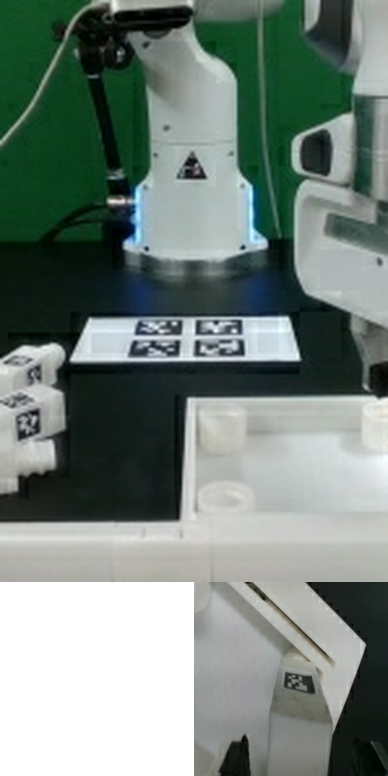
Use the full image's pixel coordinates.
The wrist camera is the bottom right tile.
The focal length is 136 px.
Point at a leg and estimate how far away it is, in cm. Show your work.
Pixel: (299, 712)
Endpoints: (270, 710), (328, 714)
Apparent size = √((328 - 270)² + (714 - 710)²) = 58 px
True size ≈ 2.9 cm
Depth = focal length × true size / apparent size = 136 × 2.9 / 58 = 6.8 cm
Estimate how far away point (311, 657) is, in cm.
12.3
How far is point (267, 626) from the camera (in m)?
0.144
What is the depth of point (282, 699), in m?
0.073
